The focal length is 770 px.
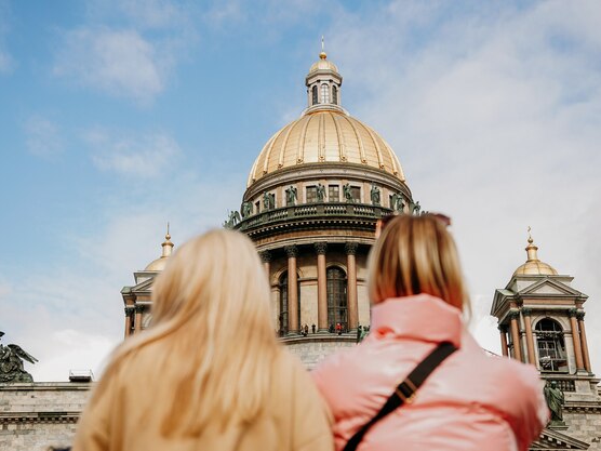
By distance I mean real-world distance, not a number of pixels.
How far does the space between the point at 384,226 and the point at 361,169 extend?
150ft

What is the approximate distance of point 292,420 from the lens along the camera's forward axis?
10.7 ft

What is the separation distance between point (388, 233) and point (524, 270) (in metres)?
44.3

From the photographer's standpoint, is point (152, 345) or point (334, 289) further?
point (334, 289)

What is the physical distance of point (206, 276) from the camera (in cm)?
342

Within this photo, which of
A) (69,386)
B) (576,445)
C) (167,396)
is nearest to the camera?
(167,396)

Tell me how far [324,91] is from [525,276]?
21.5 meters

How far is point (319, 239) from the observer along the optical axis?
4562cm

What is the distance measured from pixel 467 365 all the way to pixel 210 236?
4.39 ft

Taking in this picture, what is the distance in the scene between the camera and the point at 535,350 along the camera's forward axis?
44137 mm

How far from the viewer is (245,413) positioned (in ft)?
10.1

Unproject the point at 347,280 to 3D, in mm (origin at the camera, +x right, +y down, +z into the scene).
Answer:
(2766, 3241, 45496)

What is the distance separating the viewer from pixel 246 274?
11.2 ft

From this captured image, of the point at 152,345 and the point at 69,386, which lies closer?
the point at 152,345

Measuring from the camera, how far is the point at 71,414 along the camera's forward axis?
39204 mm

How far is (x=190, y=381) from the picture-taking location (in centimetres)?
316

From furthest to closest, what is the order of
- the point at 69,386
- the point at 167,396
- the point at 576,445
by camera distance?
1. the point at 69,386
2. the point at 576,445
3. the point at 167,396

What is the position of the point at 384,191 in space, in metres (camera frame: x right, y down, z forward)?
(5.45, -2.18, 50.30)

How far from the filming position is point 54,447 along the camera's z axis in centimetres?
390

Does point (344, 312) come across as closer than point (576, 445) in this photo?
No

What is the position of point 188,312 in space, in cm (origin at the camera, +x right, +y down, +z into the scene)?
(-49, 38, 336)

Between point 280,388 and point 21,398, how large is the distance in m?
40.2

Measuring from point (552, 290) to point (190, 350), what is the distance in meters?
44.8
